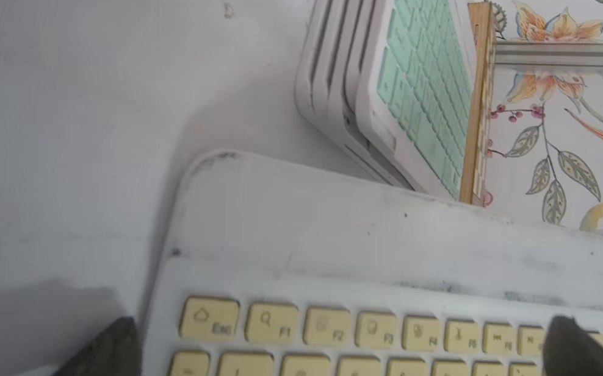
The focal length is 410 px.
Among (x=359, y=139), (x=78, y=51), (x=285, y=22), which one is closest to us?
(x=78, y=51)

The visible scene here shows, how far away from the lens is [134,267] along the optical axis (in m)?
0.107

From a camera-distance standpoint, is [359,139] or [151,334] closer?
[151,334]

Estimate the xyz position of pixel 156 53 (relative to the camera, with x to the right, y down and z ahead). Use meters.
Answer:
(-0.035, -0.031, 0.099)

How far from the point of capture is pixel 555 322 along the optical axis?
0.306ft

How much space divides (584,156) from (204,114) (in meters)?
0.724

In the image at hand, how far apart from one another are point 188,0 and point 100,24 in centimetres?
2.6

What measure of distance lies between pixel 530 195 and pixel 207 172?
698 millimetres

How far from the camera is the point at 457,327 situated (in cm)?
13.6

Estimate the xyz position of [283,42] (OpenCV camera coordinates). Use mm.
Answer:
(-6, -49, 143)

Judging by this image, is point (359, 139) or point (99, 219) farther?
point (359, 139)

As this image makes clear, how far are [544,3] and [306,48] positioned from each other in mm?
605

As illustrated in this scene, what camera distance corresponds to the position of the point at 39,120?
0.081 m

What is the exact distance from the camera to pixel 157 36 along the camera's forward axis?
98 mm

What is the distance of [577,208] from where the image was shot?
2.086ft

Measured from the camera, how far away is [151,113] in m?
0.102

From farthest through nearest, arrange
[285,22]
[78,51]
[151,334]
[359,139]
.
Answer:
[359,139] → [285,22] → [151,334] → [78,51]

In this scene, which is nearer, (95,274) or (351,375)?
(95,274)

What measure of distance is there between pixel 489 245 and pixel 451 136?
0.169 m

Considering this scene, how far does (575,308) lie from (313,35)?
5.70 inches

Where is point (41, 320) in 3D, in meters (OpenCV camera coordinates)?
(-0.049, 0.022, 0.090)

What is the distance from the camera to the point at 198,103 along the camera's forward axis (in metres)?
0.114

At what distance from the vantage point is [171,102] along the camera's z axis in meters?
0.106
